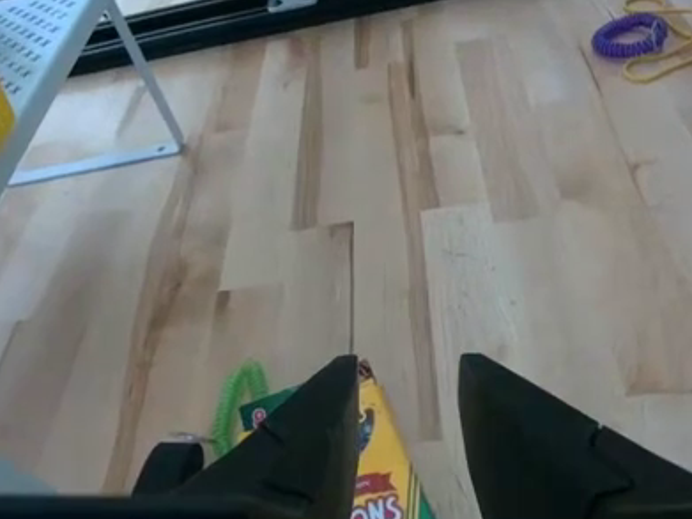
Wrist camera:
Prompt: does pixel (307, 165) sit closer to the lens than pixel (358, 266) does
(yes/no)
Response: no

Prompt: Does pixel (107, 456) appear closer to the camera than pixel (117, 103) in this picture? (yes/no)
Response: yes

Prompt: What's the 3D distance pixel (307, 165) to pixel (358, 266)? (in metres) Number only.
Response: 0.113

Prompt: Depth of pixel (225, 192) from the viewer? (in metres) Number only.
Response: 0.430

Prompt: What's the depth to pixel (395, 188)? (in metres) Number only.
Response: 0.391

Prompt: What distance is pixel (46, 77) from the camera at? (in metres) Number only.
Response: 0.312

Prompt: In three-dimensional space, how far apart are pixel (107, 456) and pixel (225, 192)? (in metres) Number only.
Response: 0.203

